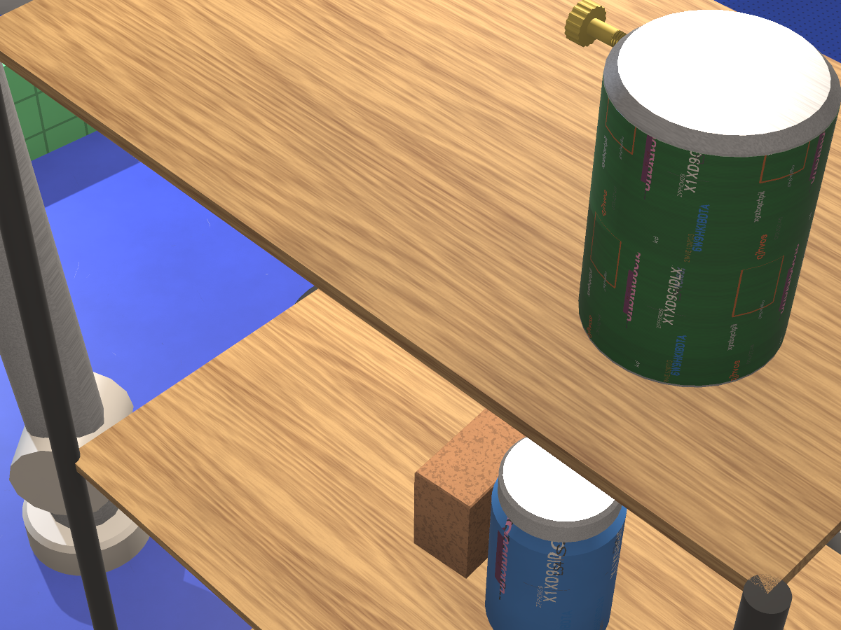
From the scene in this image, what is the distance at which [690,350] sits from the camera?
1.758 feet

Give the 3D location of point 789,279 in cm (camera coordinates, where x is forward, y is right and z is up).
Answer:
(53.1, 12.2, 1.2)

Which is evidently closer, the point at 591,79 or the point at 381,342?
the point at 591,79

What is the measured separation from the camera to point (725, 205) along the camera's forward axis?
0.491 meters

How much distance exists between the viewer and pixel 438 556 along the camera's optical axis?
85.2 cm

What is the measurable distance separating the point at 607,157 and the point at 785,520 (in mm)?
129

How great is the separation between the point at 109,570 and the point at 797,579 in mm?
561

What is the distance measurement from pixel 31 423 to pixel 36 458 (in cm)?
2.5

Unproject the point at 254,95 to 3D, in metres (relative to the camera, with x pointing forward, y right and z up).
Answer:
(0.670, -0.069, 0.092)

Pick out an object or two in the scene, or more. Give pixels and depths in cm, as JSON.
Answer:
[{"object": "jar", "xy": [550, 546], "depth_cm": 74.6}]

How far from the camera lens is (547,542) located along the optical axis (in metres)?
0.746

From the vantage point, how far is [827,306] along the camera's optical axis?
0.583m

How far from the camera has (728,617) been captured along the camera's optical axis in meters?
0.831

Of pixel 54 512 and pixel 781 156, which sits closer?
pixel 781 156

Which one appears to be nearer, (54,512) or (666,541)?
(666,541)

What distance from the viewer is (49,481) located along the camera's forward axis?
1136 millimetres

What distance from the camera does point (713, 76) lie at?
1.633 feet

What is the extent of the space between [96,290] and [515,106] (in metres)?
0.828
